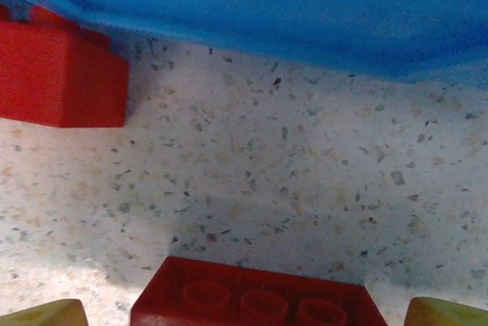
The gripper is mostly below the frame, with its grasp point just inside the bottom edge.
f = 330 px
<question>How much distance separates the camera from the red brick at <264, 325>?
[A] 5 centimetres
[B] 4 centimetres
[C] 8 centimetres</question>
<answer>C</answer>
